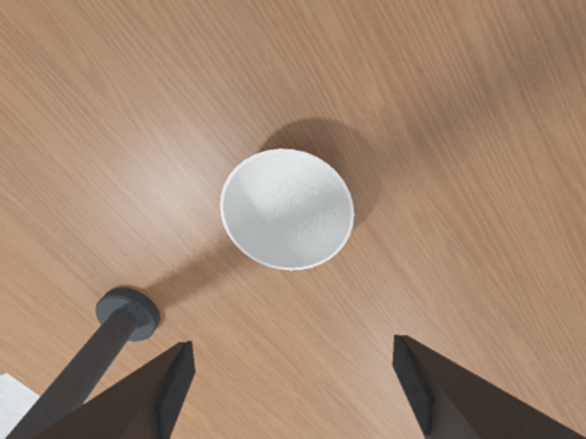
Operator: How far apart, point to point, are the spot at pixel column 484, row 135 and the bowl at column 286, row 209?
Robot: 21.1 cm
Operator: How far apart, point to point, are the spot at pixel column 151, row 297 and the spot at pixel column 523, row 237?
Robot: 47.8 cm
Operator: How far apart, point to point, are the spot at pixel column 112, row 170 and the spot at pixel column 377, row 186?
Robot: 30.3 cm
